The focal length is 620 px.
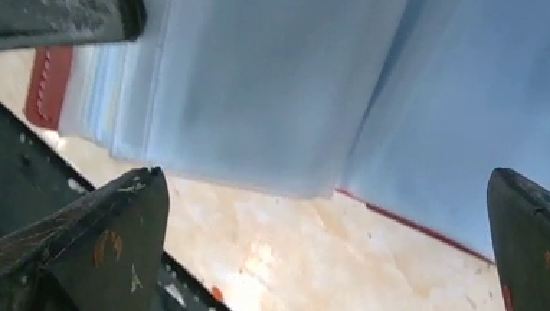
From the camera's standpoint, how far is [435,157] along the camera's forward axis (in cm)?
16.6

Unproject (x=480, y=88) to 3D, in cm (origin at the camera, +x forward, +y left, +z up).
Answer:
(15.3, -5.2, 1.7)

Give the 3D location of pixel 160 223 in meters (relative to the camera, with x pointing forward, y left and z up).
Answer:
(0.150, 0.026, -0.016)

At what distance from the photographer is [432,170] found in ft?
0.551

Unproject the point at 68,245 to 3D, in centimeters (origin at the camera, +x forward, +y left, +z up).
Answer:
(10.2, 3.2, -1.4)

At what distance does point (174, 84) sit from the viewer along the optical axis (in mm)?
154

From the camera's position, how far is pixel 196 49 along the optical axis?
14.9cm

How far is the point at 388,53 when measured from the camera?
15.3 centimetres

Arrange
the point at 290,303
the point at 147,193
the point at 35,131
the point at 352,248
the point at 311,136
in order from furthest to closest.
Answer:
the point at 35,131 → the point at 290,303 → the point at 352,248 → the point at 311,136 → the point at 147,193

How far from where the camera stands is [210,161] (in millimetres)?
167

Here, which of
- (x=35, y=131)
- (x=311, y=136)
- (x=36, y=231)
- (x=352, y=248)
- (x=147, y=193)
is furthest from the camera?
(x=35, y=131)

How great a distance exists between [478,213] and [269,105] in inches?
2.59

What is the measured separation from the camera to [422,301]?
217 mm

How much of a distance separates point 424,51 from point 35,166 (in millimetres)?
252

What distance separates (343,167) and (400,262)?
62 mm

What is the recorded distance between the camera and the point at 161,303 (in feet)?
0.982

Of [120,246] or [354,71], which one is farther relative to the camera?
[354,71]

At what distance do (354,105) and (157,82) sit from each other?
0.050m

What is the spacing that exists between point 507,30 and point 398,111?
0.115 feet

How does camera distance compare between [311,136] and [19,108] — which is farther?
[19,108]

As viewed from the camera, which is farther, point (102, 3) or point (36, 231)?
point (102, 3)

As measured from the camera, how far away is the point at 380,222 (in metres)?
0.222

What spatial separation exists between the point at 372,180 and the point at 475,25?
5.3cm
